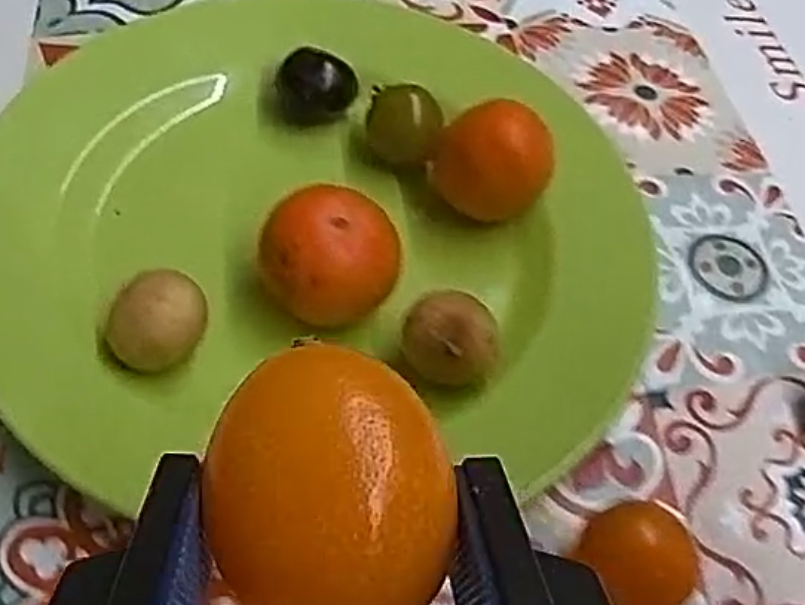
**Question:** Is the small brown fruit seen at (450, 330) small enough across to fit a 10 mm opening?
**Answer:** No

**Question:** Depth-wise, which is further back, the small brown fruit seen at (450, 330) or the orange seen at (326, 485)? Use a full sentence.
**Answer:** Of the two, the small brown fruit seen at (450, 330) and the orange seen at (326, 485), the farther is the small brown fruit.

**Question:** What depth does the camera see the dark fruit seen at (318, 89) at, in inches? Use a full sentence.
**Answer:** The range from the camera to the dark fruit seen at (318, 89) is 12.2 in.

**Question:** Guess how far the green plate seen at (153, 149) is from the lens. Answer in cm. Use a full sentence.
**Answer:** The estimated depth of the green plate seen at (153, 149) from the camera is 31.0 cm.

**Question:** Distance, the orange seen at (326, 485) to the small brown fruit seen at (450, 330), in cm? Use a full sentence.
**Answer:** The actual distance between the orange seen at (326, 485) and the small brown fruit seen at (450, 330) is close to 14.5 cm.

